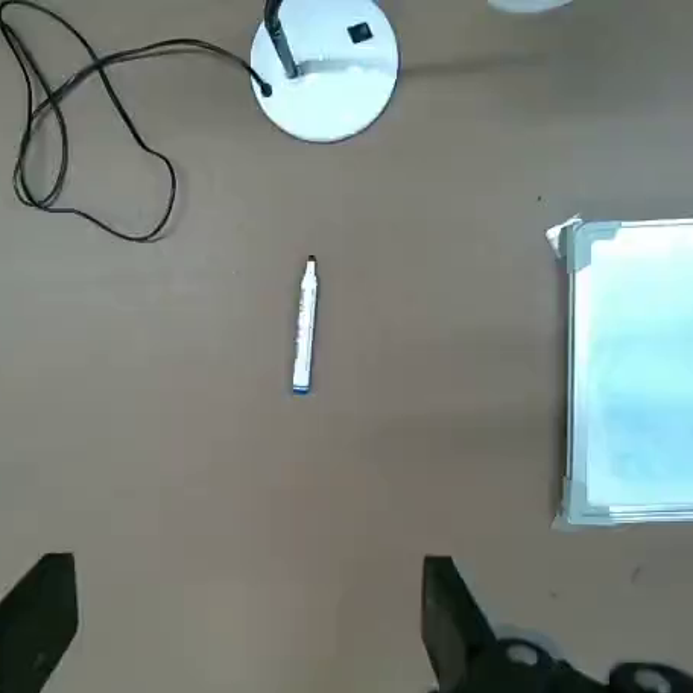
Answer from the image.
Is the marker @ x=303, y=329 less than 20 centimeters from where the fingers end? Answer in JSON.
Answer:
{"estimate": false}
